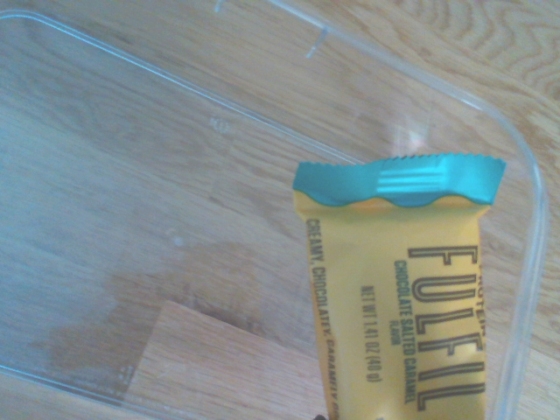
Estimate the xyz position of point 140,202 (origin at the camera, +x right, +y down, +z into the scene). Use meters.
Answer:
(-0.067, -0.001, 0.252)

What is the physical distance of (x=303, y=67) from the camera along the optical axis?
288mm

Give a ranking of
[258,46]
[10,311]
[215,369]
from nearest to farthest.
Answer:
1. [10,311]
2. [215,369]
3. [258,46]

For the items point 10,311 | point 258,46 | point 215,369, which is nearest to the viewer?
point 10,311

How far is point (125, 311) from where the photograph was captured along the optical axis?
0.242 m

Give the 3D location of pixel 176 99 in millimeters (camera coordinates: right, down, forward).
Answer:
(-52, -53, 265)

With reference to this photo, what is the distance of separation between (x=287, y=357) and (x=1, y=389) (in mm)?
126

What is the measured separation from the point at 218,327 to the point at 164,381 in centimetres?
3.4

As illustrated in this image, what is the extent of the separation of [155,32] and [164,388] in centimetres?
17.2

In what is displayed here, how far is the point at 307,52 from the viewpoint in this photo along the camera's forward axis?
0.290 m

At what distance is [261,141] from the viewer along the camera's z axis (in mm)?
274

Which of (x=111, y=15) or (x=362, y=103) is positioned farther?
(x=362, y=103)

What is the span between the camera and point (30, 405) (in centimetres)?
22.6

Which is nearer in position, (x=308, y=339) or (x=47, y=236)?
(x=47, y=236)

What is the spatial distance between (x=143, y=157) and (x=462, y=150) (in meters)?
0.179

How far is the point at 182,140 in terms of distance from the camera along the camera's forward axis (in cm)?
26.2

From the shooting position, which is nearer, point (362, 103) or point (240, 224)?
point (240, 224)

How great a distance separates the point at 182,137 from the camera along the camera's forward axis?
0.861 ft

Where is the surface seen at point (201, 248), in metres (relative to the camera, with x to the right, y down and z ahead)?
(-0.038, 0.021, 0.256)

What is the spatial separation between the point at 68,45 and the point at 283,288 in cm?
15.6

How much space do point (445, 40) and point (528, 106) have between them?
66mm

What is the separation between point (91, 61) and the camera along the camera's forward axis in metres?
0.255

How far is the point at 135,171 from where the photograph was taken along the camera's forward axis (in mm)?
253
